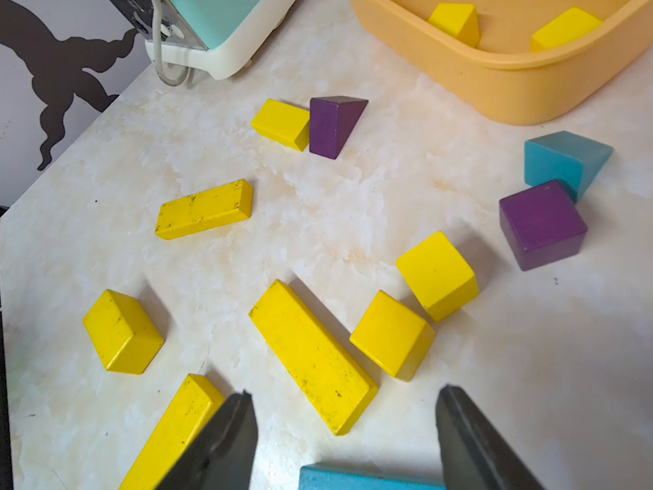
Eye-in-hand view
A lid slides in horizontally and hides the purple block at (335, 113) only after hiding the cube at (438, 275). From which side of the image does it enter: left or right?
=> right
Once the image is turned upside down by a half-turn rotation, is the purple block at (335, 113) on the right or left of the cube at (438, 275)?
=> right
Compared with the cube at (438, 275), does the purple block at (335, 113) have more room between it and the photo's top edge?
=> no
